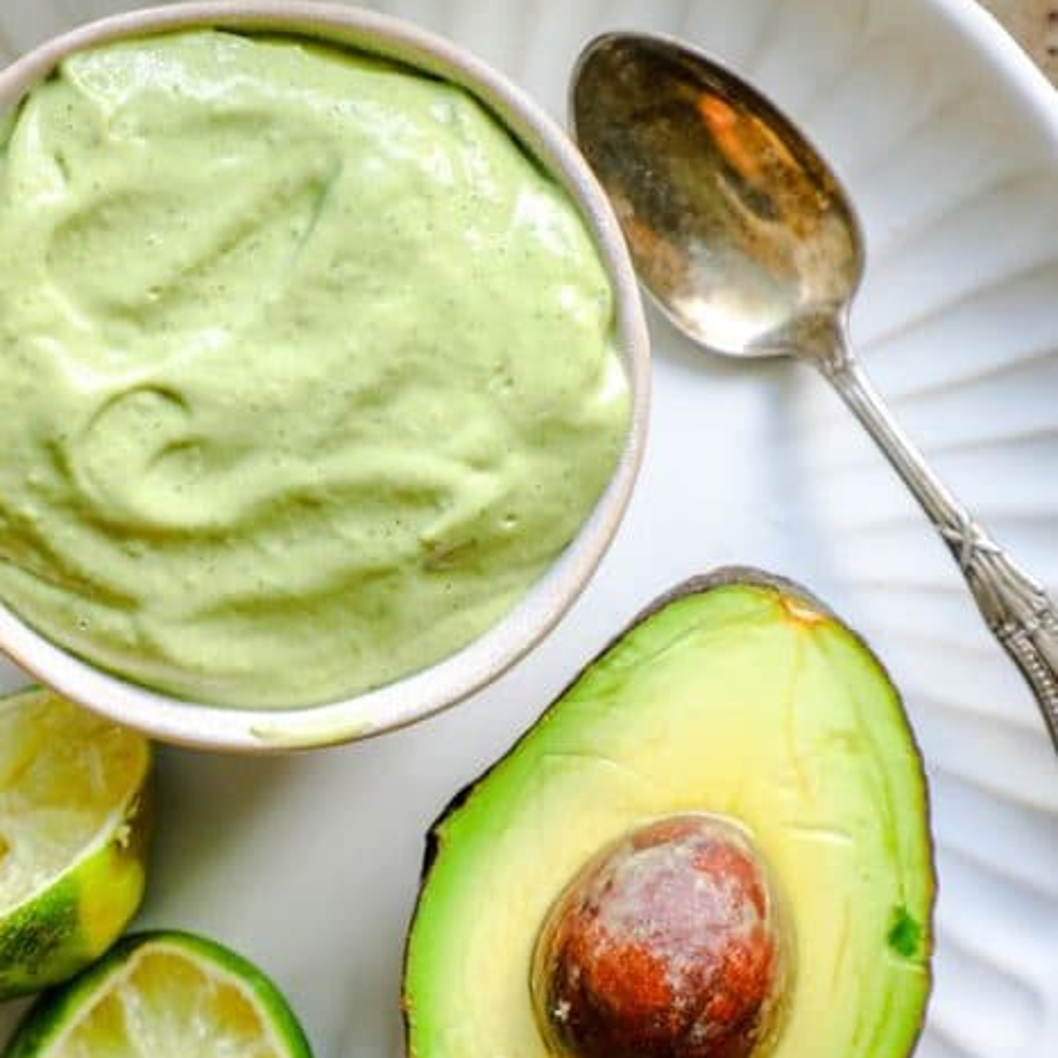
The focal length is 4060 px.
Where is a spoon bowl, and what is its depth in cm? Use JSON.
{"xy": [717, 200], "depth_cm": 58.8}
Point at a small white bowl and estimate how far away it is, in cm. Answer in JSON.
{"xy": [417, 683], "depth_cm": 54.5}
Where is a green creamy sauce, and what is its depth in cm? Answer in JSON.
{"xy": [257, 363], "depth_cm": 53.2}
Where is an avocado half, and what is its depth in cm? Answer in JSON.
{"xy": [830, 852], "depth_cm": 54.8}
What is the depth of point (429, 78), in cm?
55.9
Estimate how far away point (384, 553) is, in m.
0.535
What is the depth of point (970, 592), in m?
0.583
